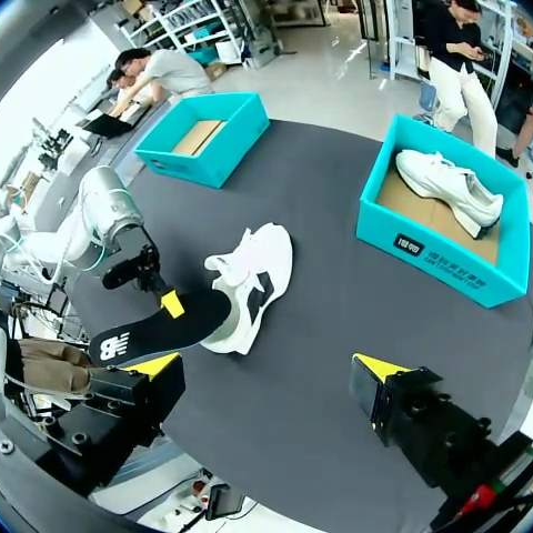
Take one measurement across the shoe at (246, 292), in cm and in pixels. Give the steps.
Physical span ≈ 24.5 cm
Edges: (243, 353), (250, 233)
Span in the image = √((250 − 243)² + (353 − 233)²) = 120 px
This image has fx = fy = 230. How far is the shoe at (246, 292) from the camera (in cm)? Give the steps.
Depth = focal length × physical span / span in the image = 230 × 24.5 / 120 = 47.0 cm
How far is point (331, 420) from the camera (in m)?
0.385
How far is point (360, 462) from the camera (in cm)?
33.5
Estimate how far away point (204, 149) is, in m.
0.510
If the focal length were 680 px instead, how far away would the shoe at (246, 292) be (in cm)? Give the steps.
Depth = focal length × physical span / span in the image = 680 × 24.5 / 120 = 138.8 cm
